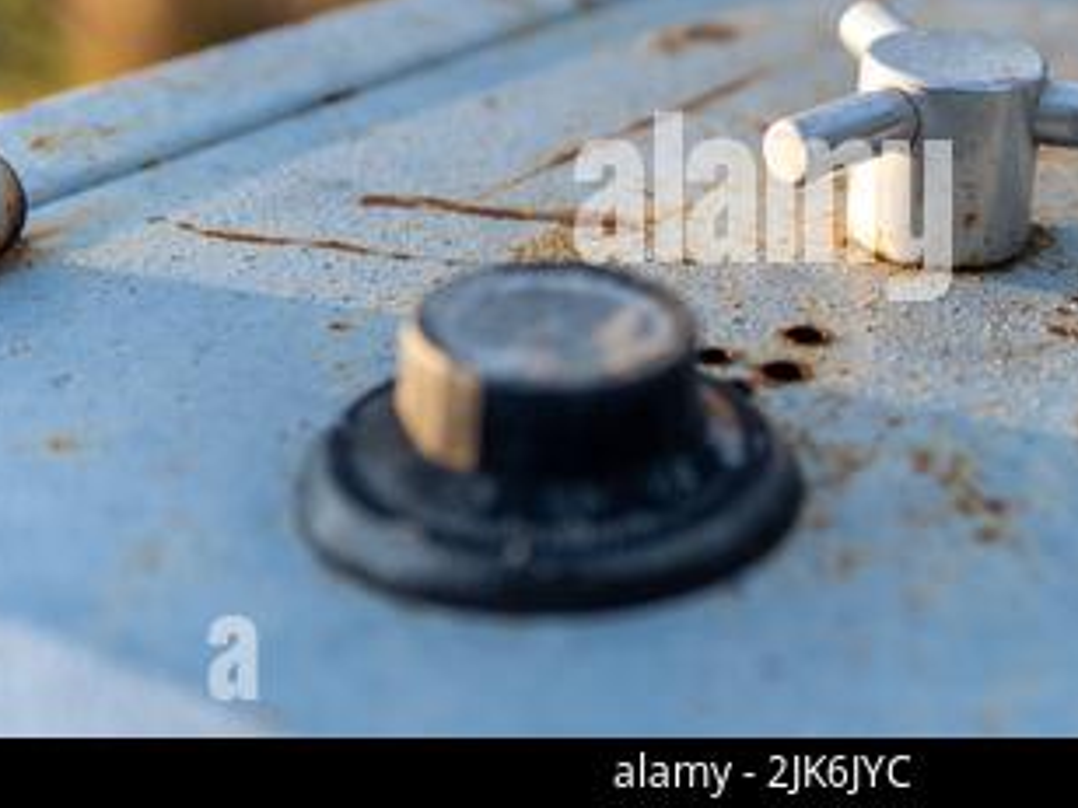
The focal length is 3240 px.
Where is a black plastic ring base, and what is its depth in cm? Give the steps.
Position in the image: (547, 515)
Opposite edges: (302, 522), (799, 508)
Size in the image = √((799 - 302)² + (522 - 508)²) = 497 px
True size ≈ 7.9 cm
Distance = focal length × true size / size in the image = 3240 × 7.9 / 497 = 51.5 cm
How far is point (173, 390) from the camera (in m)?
0.574
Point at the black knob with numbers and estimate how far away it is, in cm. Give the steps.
Position in the image: (547, 452)
Opposite edges: (309, 463), (778, 442)
Size in the image = √((778 - 309)² + (463 - 442)²) = 469 px
True size ≈ 7.5 cm
Distance = focal length × true size / size in the image = 3240 × 7.5 / 469 = 51.8 cm
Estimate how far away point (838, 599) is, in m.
0.521
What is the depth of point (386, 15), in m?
0.747
